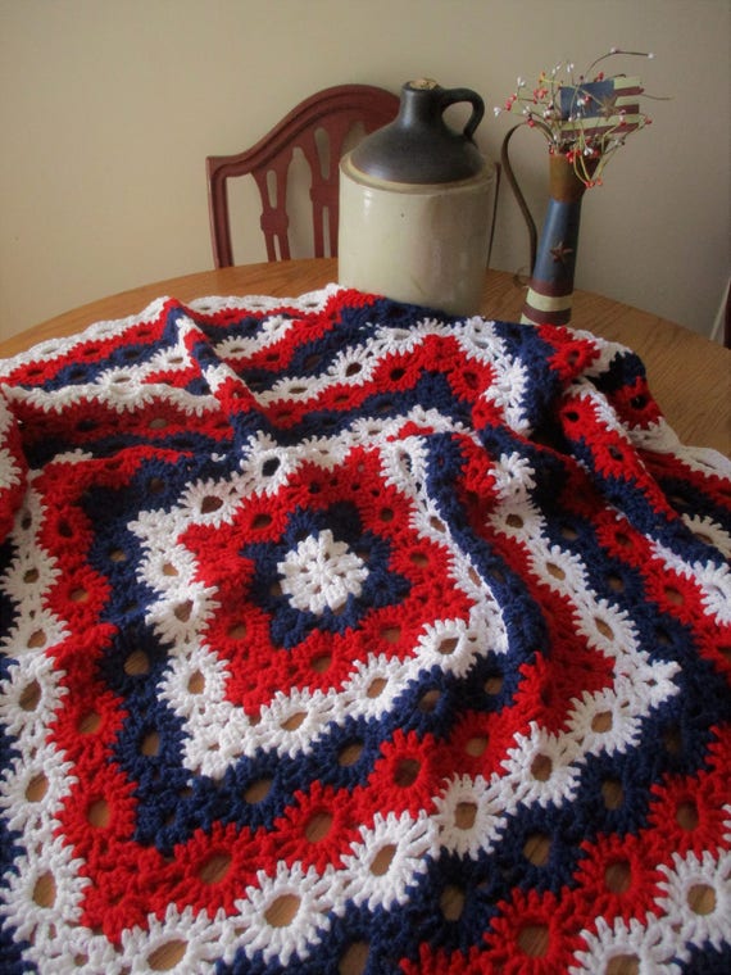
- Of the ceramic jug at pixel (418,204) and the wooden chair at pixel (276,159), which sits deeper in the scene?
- the wooden chair
